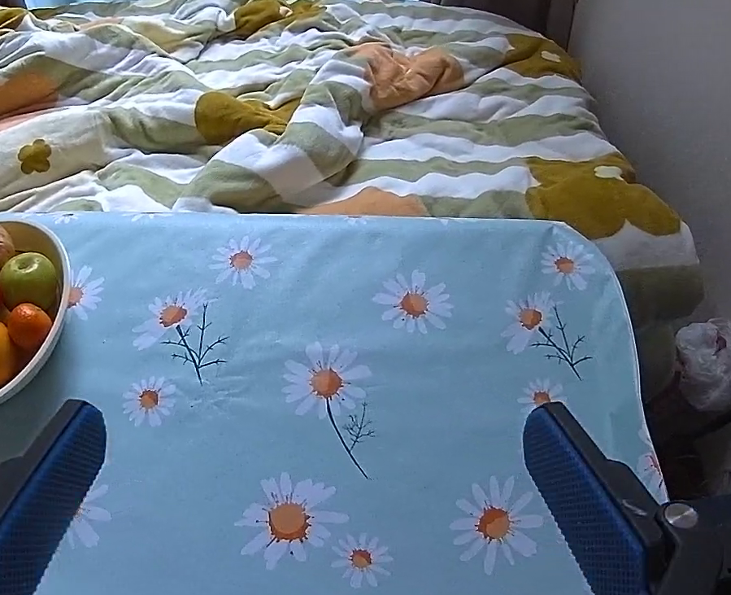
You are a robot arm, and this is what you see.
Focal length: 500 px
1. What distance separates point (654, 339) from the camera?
Its depth is about 63.7 centimeters.
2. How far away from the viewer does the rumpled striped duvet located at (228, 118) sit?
About 74.5 centimeters from the camera.
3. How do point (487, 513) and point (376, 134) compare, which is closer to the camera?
point (487, 513)
